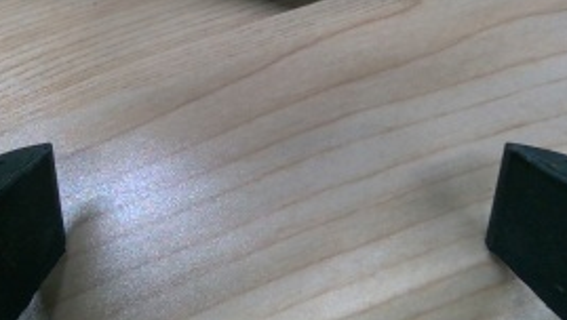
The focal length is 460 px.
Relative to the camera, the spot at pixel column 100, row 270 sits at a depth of 9 cm.
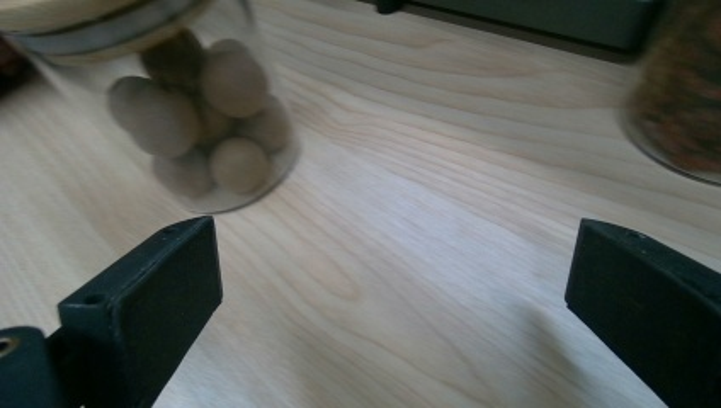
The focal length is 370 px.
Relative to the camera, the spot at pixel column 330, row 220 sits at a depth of 12 cm.
